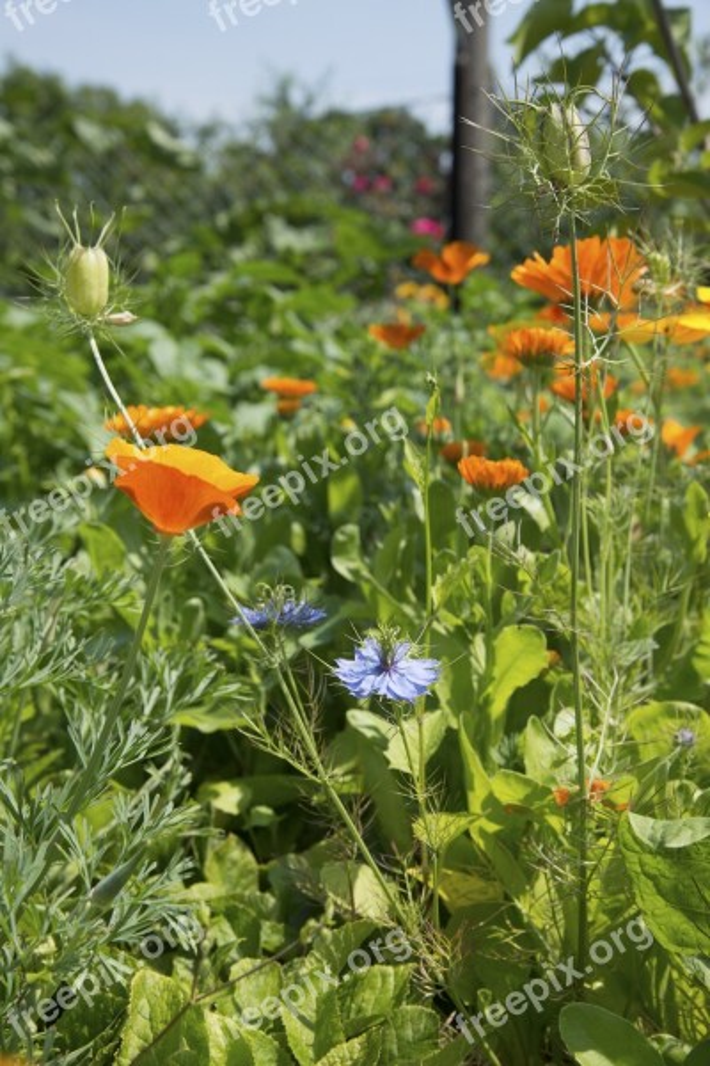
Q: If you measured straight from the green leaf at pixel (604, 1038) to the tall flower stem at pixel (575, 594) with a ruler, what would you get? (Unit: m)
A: 0.167 m
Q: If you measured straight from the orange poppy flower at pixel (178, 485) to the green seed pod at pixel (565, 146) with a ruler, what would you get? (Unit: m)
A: 0.189 m
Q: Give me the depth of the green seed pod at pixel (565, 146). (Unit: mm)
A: 709 mm
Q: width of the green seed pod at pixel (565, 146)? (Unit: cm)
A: 1.7 cm
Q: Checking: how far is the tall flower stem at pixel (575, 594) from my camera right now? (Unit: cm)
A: 73.8 cm
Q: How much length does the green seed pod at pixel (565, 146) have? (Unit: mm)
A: 30 mm
